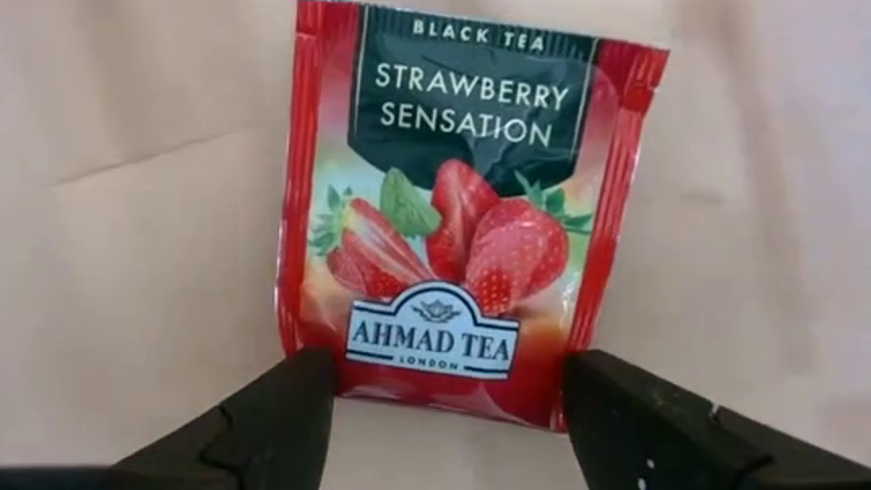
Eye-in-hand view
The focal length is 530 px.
[request] At what distance from the camera does the strawberry packet appear?
(a) 0.028 m (b) 0.050 m (c) 0.090 m
[reply] (c) 0.090 m
[request] Jaw opening for the strawberry packet?
(a) 0.060 m (b) 0.114 m
[reply] (a) 0.060 m
